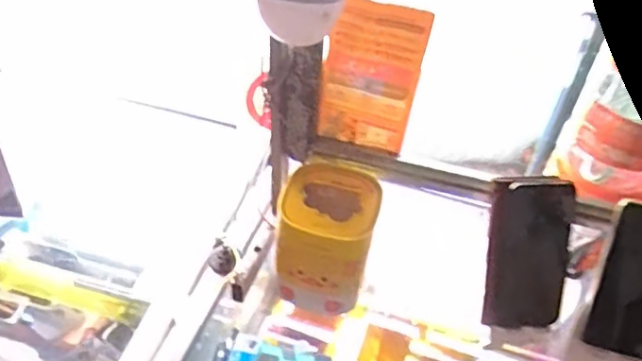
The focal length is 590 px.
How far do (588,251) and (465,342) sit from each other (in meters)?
0.387

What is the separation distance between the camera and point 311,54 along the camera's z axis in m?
0.593

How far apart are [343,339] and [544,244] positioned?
1.547 feet

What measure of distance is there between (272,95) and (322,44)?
0.080 metres

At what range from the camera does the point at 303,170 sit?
0.656 metres

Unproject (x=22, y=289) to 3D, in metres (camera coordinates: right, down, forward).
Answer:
(-0.435, 0.159, 0.855)

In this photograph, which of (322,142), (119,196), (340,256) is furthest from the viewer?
(119,196)

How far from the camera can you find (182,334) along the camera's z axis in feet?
2.118

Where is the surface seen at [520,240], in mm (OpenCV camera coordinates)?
(211, 63, 622)

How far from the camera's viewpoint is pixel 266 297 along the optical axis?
3.511 feet

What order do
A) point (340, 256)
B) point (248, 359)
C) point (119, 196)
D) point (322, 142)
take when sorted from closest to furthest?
point (340, 256) < point (322, 142) < point (248, 359) < point (119, 196)

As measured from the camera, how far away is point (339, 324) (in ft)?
3.367

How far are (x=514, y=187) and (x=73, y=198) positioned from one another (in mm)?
948

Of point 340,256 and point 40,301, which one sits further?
point 40,301

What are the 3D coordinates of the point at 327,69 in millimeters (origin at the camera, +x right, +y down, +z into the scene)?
(6, -115, 611)

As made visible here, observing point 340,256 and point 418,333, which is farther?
point 418,333

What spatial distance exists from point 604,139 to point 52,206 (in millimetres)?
1050

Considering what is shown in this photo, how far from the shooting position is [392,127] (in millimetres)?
642

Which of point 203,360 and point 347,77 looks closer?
point 347,77

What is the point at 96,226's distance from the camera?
1268 millimetres

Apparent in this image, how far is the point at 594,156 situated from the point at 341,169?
270 millimetres

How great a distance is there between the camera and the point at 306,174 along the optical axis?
0.654 m

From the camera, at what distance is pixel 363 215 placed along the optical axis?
23.87 inches
